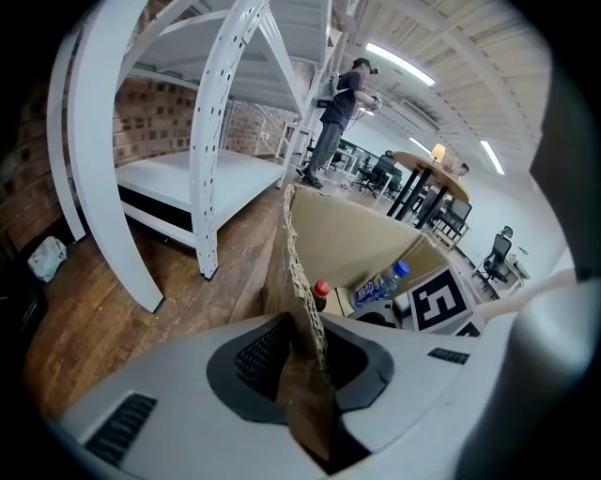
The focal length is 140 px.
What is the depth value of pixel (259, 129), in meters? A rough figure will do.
1.51
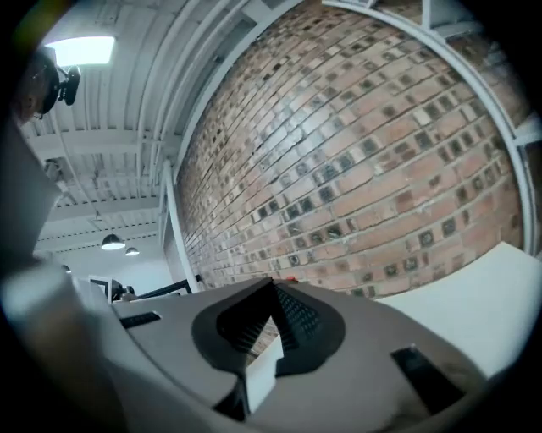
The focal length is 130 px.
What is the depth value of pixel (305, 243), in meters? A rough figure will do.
0.47
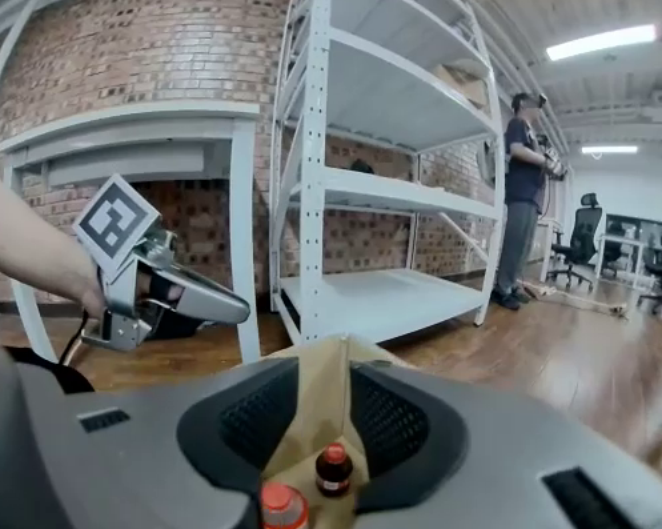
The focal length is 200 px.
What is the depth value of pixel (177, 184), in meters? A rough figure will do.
0.79
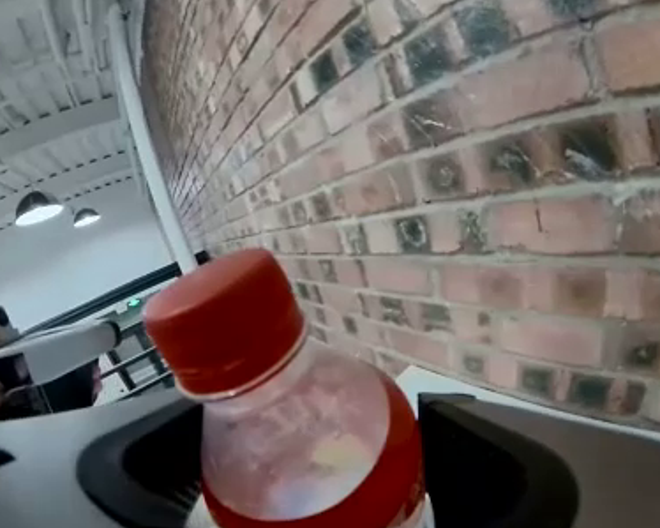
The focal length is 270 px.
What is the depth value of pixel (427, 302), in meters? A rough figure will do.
0.35
